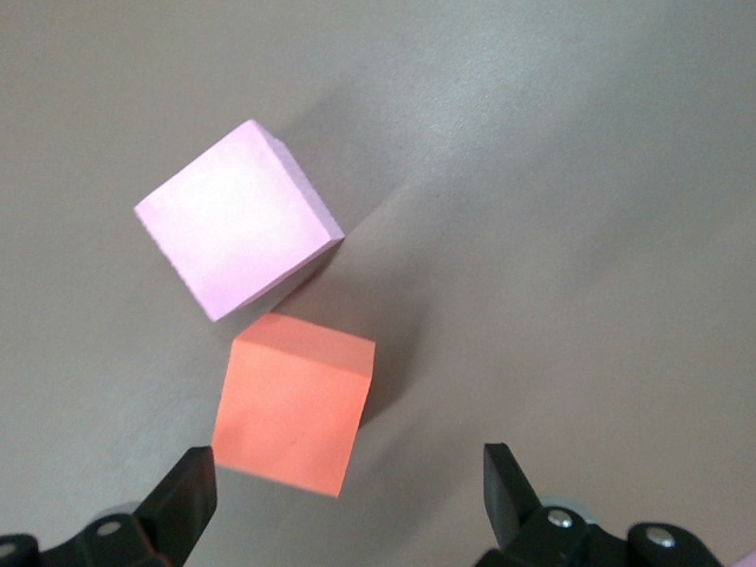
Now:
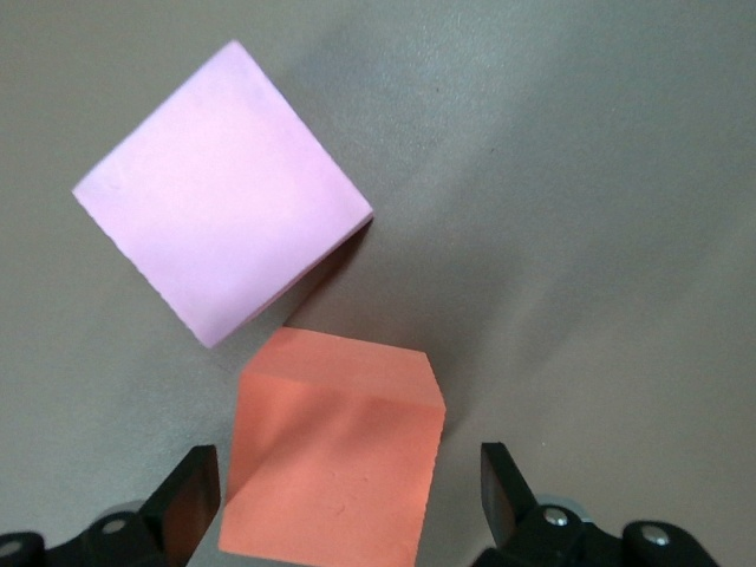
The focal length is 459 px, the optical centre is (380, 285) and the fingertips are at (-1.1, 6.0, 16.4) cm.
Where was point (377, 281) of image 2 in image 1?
[344, 285]
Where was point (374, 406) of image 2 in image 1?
[323, 374]
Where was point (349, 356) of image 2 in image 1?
[314, 338]
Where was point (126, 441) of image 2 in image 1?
[145, 387]
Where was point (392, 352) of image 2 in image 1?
[349, 339]
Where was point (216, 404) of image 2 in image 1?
[215, 365]
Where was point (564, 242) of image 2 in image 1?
[488, 266]
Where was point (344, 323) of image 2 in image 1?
[316, 314]
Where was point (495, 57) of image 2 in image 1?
[445, 127]
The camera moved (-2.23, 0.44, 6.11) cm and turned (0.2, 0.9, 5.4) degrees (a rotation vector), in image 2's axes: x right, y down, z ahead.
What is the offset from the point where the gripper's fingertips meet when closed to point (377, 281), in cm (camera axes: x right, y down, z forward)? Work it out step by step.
Match in image 1: (344, 285)
Lens distortion: small
Without the rotation = (344, 285) rotated by (-0.2, -0.9, -5.4) degrees = (337, 290)
Disparity in x = 337 - 377 = -40 px
Pixels from centre = 337 - 380 = -43 px
Depth = (focal length × move right - pixels from centre × move ahead) / disparity = (459 × (-2.23) - (-43) × 6.11) / (-40) = (-1023.57 - (-262.73)) / (-40) = -760.84 / (-40) = 19.0 cm
Right of the camera = (x - centre x) × depth / focal length = (377 - 380) × 19.0 / 459 = -0.1 cm
Down from the camera = (y - centre y) × depth / focal length = (281 - 285) × 19.0 / 459 = -0.2 cm
Offset = (right, down, depth) - fingertips = (-0.1, -0.2, 19.0) - (-1.1, 6.0, 16.4) = (1.0, -6.2, 2.6) cm
Would closing now pinch that exact spot? no
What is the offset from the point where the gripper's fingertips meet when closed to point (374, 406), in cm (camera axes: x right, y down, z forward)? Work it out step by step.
Match in image 1: (323, 374)
Lens distortion: small
Without the rotation = (323, 374) rotated by (-0.2, -0.9, -5.4) degrees = (324, 381)
Disparity in x = 324 - 374 = -50 px
Pixels from centre = 324 - 380 = -56 px
Depth = (focal length × move right - pixels from centre × move ahead) / disparity = (459 × (-2.23) - (-56) × 6.11) / (-50) = (-1023.57 - (-342.16)) / (-50) = -681.41 / (-50) = 13.6 cm
Right of the camera = (x - centre x) × depth / focal length = (374 - 380) × 13.6 / 459 = -0.2 cm
Down from the camera = (y - centre y) × depth / focal length = (406 - 285) × 13.6 / 459 = 3.6 cm
Offset = (right, down, depth) - fingertips = (-0.2, 3.6, 13.6) - (-1.1, 6.0, 16.4) = (0.9, -2.4, -2.8) cm
Would closing now pinch that exact spot? no
